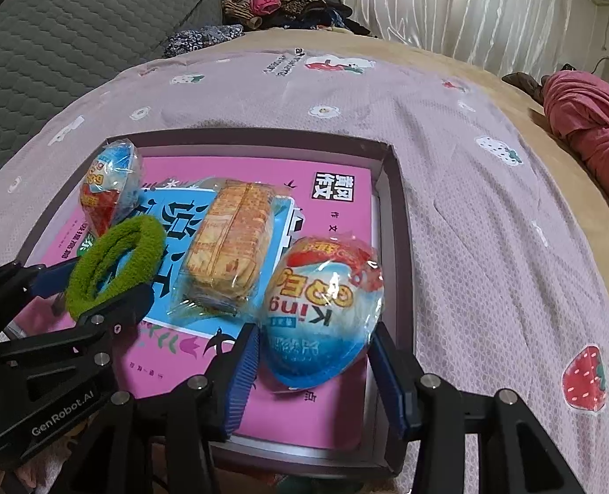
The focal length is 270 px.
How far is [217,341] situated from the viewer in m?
0.137

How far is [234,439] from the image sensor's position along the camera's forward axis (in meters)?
0.106

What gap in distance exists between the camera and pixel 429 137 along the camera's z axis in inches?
10.51

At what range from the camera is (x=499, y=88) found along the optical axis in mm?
663

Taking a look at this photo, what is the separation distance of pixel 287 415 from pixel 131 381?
0.091 metres

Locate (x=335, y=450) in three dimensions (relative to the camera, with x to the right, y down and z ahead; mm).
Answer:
(14, 96, 101)

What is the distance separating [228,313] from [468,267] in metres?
0.162

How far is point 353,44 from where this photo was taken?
763 mm

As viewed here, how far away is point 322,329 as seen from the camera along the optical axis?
0.096 meters

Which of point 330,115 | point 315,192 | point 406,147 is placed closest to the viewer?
point 315,192

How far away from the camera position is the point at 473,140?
0.935ft

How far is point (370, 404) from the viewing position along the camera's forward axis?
4.56 inches

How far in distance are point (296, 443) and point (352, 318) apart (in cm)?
7.0

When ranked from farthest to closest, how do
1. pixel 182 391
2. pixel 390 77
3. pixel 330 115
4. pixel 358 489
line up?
1. pixel 390 77
2. pixel 330 115
3. pixel 358 489
4. pixel 182 391

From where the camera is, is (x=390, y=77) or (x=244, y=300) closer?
(x=244, y=300)

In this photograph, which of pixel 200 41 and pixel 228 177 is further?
pixel 200 41

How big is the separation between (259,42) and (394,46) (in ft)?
1.836

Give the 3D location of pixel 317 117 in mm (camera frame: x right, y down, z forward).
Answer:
(13, -147, 282)

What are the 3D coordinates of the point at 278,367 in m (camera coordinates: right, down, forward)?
(-0.011, 0.047, 0.100)

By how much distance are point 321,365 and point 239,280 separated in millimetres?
60

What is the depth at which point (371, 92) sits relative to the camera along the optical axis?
0.345 meters

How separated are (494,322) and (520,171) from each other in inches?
9.45
